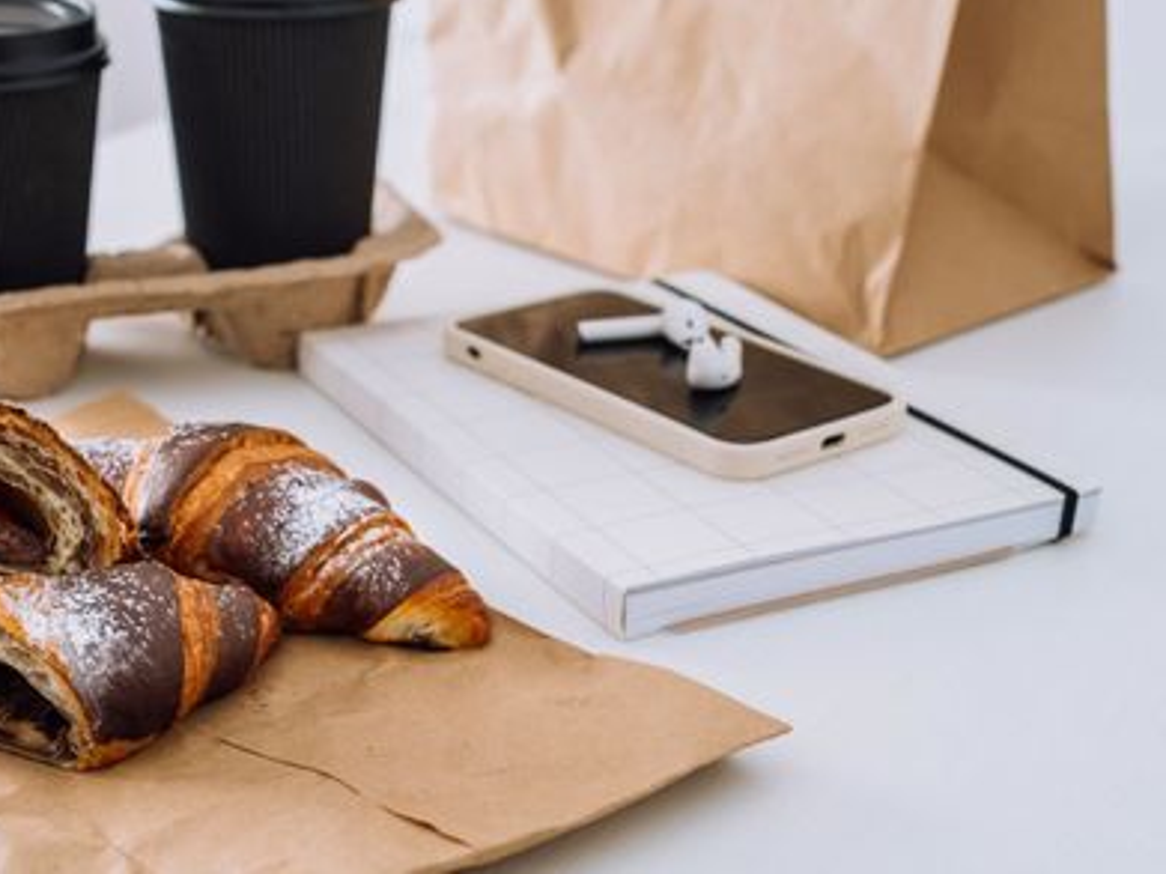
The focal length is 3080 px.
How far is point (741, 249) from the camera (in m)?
1.09
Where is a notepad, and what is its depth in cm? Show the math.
Location: (672, 508)
Edge pixels: (302, 371), (1083, 526)
Apparent size = √((1083 − 302)² + (526 − 371)²) = 796 px
Physical size ≈ 23.6 cm
Depth = focal length × physical size ÷ apparent size = 3080 × 23.6 ÷ 796 = 91.3 cm
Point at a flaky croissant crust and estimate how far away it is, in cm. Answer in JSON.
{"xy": [58, 651], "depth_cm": 78.9}
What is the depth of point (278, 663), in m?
0.84
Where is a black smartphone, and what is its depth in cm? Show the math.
Location: (663, 398)
Edge pixels: (448, 332), (890, 434)
Apparent size = √((890 − 448)² + (434 − 332)²) = 454 px
Physical size ≈ 14.1 cm
Depth = focal length × physical size ÷ apparent size = 3080 × 14.1 ÷ 454 = 95.7 cm
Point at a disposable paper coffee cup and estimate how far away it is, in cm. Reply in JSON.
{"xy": [275, 85], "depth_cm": 102.7}
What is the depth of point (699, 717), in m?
0.80
